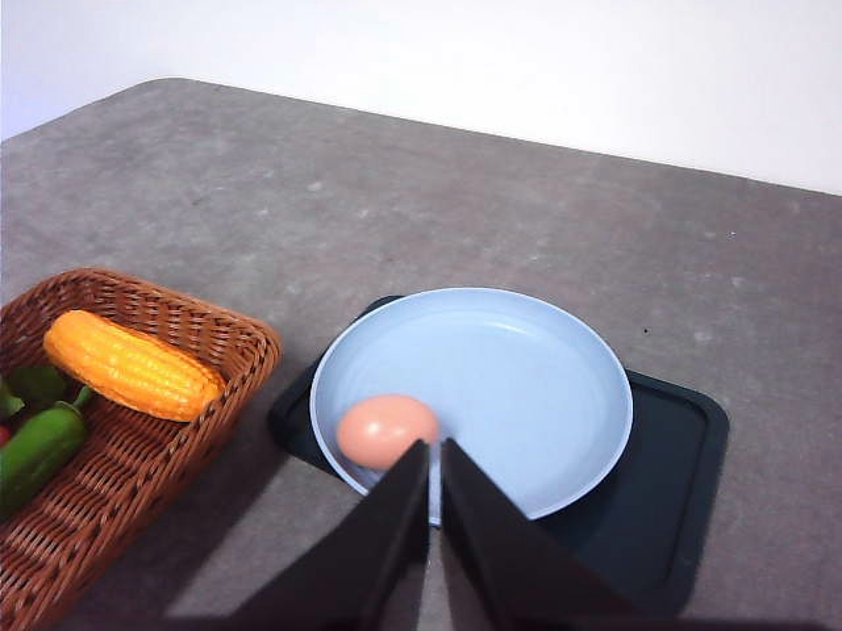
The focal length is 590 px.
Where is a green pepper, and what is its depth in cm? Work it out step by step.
Pixel: (54, 434)
Edges: (19, 431), (58, 467)
Span in the image = √((58 - 19)² + (467 - 431)²) = 53 px
Actual span ≈ 3.0 cm
Depth = focal length × actual span / span in the image = 590 × 3.0 / 53 = 33.4 cm
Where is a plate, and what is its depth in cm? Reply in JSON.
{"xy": [519, 380], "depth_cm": 40.8}
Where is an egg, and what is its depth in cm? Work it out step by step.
Pixel: (382, 426)
Edges: (342, 452), (425, 405)
Span in the image = √((425 - 342)² + (452 - 405)²) = 95 px
Actual span ≈ 5.5 cm
Depth = focal length × actual span / span in the image = 590 × 5.5 / 95 = 34.2 cm
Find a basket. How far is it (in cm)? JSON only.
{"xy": [48, 539], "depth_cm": 32.5}
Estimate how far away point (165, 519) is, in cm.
34.5
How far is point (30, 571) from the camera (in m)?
0.311
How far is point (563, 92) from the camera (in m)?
0.680
